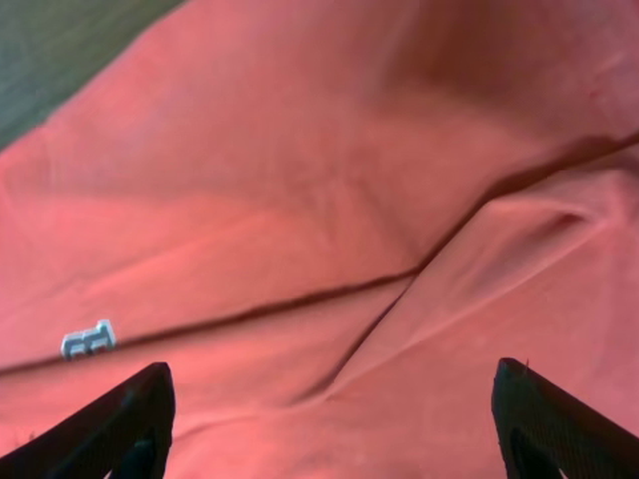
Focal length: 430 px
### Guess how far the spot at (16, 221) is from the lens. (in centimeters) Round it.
Approximately 30 cm.

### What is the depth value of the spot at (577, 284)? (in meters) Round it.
Roughly 0.19 m.

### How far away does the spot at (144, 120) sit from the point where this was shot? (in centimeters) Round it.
Estimated at 26 cm.

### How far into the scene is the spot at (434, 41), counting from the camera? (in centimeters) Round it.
I'd estimate 20 cm.

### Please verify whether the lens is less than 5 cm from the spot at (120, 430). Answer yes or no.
No.

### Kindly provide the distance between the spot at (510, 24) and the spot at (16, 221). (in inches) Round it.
The distance is about 13 in.

